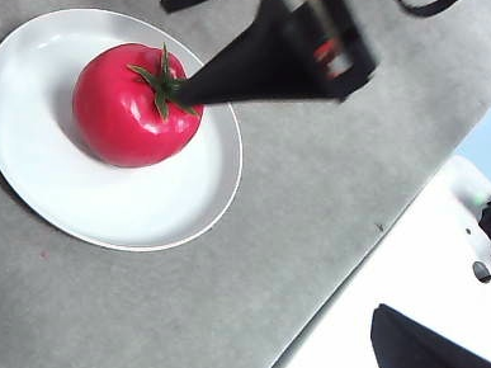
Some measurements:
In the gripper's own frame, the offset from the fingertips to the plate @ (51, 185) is 2.8 inches left, 2.3 inches down and 9.4 inches forward.
